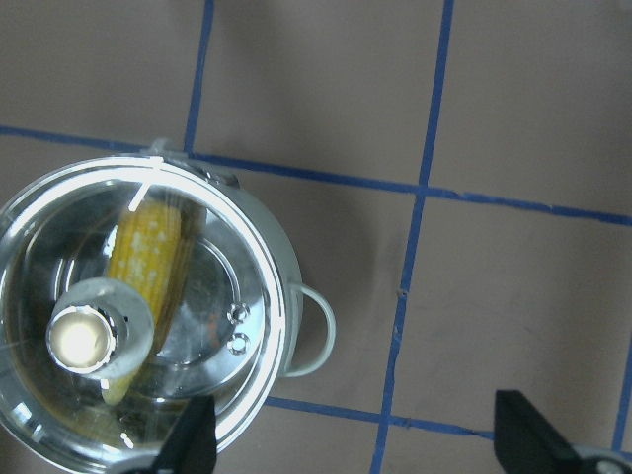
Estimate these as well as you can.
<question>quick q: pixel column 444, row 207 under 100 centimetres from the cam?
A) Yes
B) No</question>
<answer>A</answer>
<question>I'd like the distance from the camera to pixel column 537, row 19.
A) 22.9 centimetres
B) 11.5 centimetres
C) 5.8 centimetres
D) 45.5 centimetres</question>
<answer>D</answer>
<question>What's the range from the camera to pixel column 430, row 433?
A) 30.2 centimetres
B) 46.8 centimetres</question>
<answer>B</answer>
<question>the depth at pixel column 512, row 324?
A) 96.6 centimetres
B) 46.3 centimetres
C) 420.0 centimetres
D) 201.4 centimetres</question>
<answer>B</answer>
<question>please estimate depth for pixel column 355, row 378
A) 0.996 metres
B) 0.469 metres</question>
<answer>B</answer>
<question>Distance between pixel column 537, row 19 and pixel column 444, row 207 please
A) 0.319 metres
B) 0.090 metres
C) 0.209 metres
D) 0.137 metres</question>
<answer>C</answer>
